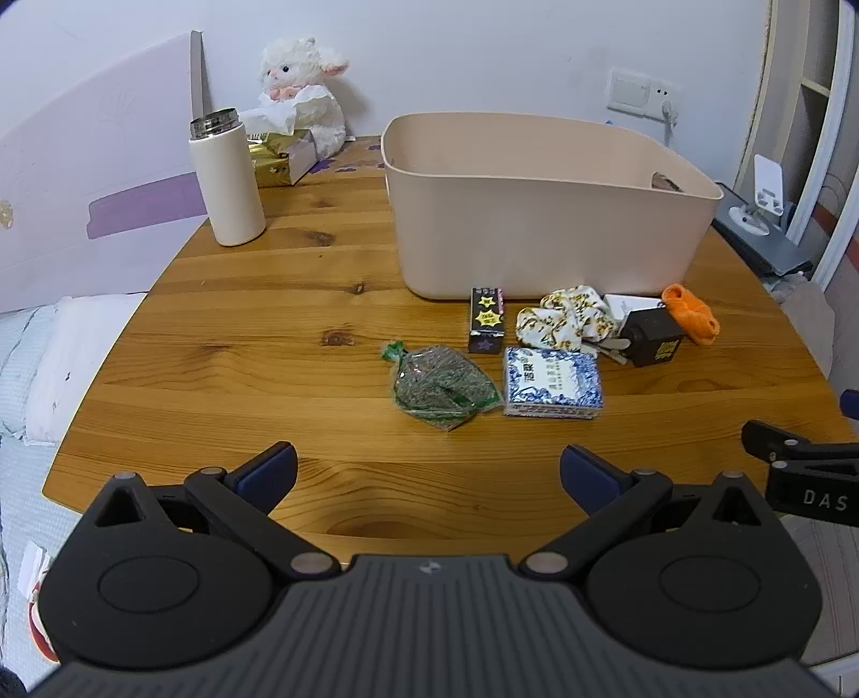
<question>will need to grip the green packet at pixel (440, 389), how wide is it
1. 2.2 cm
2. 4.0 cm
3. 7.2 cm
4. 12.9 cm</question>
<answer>3</answer>
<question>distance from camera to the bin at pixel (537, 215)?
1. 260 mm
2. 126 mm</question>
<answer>1</answer>
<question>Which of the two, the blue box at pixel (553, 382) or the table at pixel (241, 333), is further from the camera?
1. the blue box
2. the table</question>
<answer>2</answer>
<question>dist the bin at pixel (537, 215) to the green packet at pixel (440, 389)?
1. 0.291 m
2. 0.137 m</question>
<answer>2</answer>
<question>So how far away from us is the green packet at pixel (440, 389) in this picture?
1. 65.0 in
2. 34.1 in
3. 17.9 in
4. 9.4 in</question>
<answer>4</answer>
